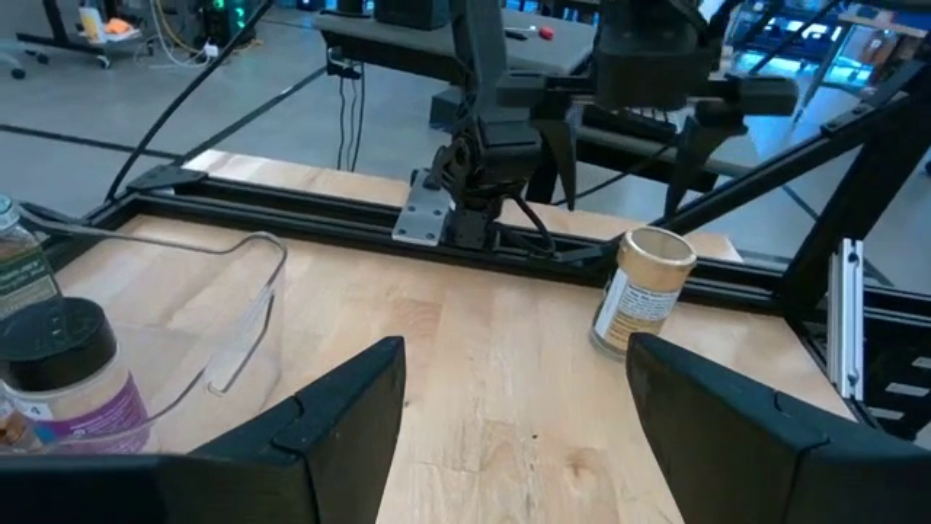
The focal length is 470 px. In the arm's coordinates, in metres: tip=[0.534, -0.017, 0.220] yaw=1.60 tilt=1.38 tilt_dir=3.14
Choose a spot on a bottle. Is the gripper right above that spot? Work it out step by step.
Bottle: pixel (26, 281)
Going straight down, the gripper lands: below the image
Offset right in the image ≈ -0.297 m
Offset up in the image ≈ 0.186 m
Image right, in the arm's axes = (cos(yaw), sin(yaw)) = (cos(1.60), sin(1.60)) = (-0.029, 1.000)
Image up, in the arm's axes = (-sin(yaw), cos(yaw)) = (-1.000, -0.029)
Move = offset right · image right + offset up · image up = -0.297 · (-0.029, 1.000) + 0.186 · (-1.000, -0.029) = (-0.177, -0.302) m
Target = tip + move = (0.534, -0.017) + (-0.177, -0.302) = (0.357, -0.319) m
Length of the move = √((-0.177)² + (-0.302)²) = 0.350 m
Lined up (within 0.02 m)? 0.350 ≥ 0.02, so no
